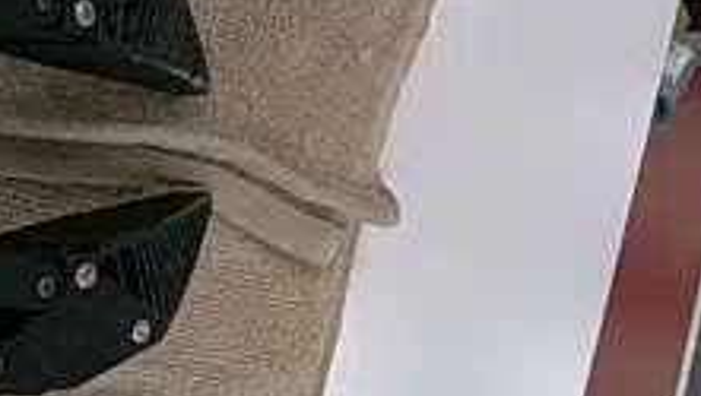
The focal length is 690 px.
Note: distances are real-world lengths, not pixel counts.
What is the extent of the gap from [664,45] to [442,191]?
8.64 inches

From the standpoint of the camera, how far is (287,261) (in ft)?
0.82

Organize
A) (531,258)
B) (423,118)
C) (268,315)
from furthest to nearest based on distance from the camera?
(531,258) > (423,118) > (268,315)

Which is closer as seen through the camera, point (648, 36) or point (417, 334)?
point (417, 334)

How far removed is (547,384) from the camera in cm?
39.0

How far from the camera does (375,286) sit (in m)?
0.29

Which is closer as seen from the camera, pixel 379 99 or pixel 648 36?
pixel 379 99

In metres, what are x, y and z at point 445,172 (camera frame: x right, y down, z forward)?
(0.044, -0.012, 0.311)

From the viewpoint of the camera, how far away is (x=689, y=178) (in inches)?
99.02

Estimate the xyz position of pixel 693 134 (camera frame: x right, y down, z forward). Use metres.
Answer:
(1.307, -0.238, 2.468)

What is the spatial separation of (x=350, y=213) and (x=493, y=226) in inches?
4.08

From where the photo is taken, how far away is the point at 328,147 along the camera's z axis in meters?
0.26

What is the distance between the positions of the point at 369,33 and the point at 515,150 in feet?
0.39

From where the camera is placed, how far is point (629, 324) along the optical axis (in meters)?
2.34

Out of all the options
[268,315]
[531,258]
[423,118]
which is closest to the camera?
[268,315]

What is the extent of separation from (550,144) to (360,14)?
15.4cm

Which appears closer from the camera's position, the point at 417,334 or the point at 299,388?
the point at 299,388

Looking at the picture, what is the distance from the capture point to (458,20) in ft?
0.99

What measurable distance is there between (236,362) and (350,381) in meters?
0.07

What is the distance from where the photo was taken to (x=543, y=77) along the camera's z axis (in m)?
0.35

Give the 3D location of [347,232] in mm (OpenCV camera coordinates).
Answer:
(0, 13, 268)

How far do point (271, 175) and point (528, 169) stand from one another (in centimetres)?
16.8

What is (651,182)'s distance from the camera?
2.30 metres
